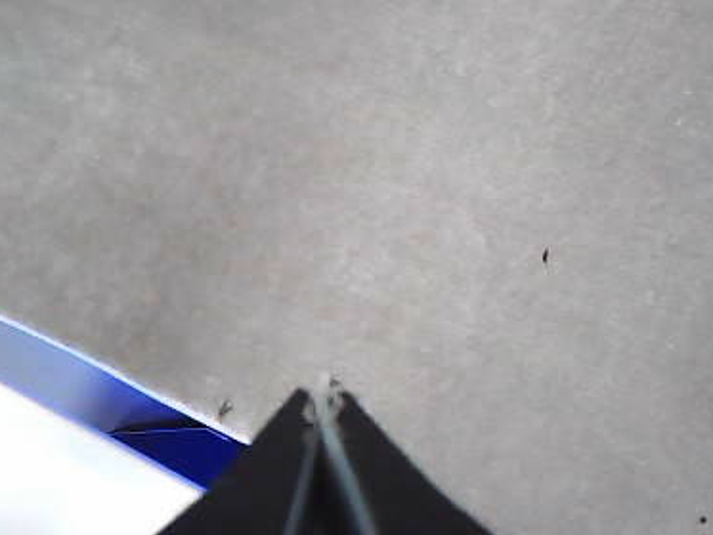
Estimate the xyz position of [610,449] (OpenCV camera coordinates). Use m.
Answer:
(0.107, 0.077, 0.370)

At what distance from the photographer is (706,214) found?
1.277 ft

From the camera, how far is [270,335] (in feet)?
1.323

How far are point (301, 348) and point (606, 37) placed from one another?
0.687ft

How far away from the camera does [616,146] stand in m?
0.403

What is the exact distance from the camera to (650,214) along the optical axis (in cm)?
39.3

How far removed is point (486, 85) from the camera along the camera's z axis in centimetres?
42.1

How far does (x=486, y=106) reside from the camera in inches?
16.45

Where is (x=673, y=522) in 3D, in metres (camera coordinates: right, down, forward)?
(0.129, 0.104, 0.359)

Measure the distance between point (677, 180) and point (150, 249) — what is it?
251 mm

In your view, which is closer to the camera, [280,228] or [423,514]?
[423,514]

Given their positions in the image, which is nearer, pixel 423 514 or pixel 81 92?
pixel 423 514

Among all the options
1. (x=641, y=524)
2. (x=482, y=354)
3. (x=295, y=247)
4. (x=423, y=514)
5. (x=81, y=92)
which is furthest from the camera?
(x=81, y=92)

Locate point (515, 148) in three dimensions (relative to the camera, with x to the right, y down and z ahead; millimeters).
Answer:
(75, -57, 410)

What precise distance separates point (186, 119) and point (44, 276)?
10.6 centimetres

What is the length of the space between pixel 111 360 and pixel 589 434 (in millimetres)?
221

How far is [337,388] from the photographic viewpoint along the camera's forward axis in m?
0.398

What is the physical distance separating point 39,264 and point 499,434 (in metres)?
0.238

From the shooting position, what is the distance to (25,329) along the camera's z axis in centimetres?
42.0

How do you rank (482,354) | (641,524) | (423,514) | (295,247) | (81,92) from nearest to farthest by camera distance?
1. (423,514)
2. (641,524)
3. (482,354)
4. (295,247)
5. (81,92)

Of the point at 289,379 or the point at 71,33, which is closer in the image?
the point at 289,379

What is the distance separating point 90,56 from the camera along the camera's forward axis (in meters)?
0.456

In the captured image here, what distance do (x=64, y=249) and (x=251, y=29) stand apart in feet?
0.489
